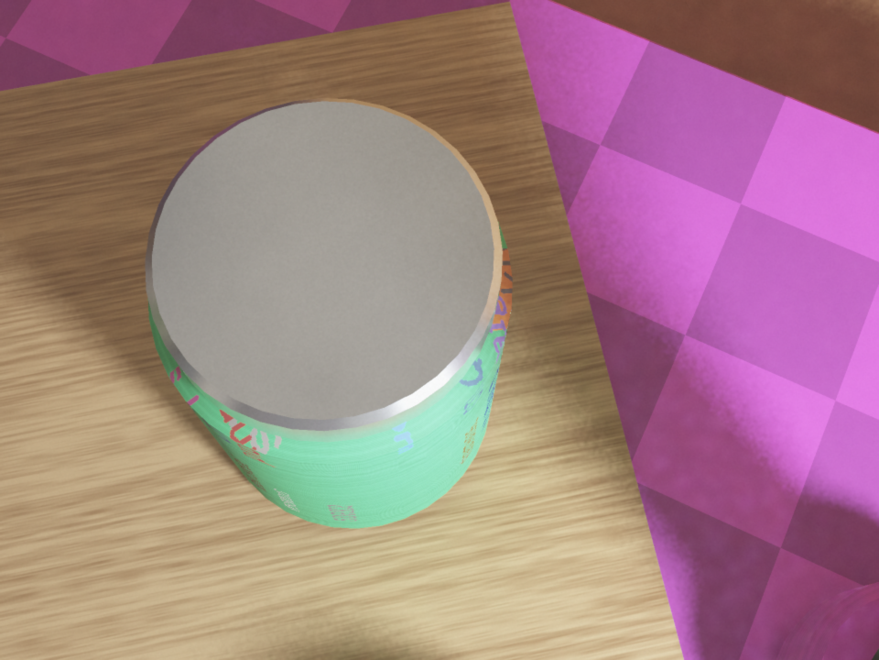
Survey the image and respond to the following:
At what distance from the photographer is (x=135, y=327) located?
0.387 metres

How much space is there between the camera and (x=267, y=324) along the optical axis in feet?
0.838

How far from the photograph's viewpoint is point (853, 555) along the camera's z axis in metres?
0.367

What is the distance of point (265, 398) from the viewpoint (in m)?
0.250

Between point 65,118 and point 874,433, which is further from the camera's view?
point 65,118

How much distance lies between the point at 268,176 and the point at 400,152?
0.031 meters

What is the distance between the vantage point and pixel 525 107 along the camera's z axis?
41.5 cm

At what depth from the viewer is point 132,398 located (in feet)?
1.246

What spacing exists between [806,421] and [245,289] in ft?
0.684

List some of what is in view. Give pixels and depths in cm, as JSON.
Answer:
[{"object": "jar", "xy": [333, 306], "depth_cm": 25.7}]

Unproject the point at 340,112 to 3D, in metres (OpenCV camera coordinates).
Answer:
(-0.023, -0.051, 0.272)

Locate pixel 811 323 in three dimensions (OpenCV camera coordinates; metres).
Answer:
(0.126, -0.002, 0.391)

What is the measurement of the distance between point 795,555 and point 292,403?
0.194 metres

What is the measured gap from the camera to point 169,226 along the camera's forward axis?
26.3cm

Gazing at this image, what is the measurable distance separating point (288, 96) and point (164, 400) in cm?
11.9

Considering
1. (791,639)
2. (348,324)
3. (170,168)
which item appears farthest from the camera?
(170,168)

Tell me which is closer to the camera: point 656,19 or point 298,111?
point 298,111

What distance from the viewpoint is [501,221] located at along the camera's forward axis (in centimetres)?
40.1
